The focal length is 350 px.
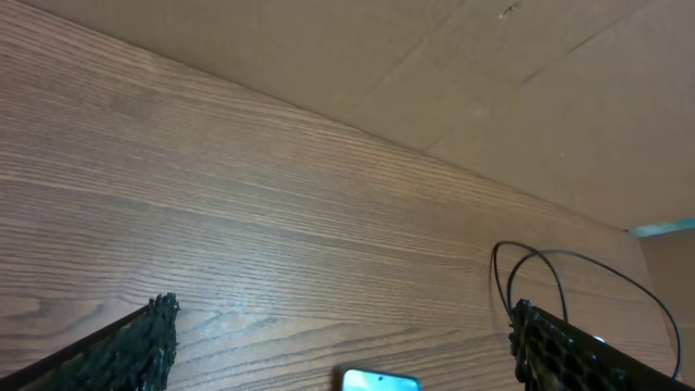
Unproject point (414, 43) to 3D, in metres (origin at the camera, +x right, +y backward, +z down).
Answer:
(0.068, -0.363, -0.157)

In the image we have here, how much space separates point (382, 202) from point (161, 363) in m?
0.397

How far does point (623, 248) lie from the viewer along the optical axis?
0.825 meters

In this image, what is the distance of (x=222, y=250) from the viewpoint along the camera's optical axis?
1.119 feet

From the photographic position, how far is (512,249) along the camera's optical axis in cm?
58.9

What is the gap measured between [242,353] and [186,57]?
310mm

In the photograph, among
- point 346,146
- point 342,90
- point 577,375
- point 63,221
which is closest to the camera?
point 577,375

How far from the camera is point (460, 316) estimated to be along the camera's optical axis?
478mm

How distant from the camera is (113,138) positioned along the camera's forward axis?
1.059 feet

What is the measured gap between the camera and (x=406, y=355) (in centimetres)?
41.2

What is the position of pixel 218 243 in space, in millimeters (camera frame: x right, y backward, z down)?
(-126, -342, 46)

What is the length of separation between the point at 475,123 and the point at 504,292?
26.5 centimetres

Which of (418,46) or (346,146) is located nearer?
(418,46)

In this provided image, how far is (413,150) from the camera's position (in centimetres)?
53.9

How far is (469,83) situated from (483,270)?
0.922ft

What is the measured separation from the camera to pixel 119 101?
13.23 inches

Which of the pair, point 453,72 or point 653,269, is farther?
point 653,269
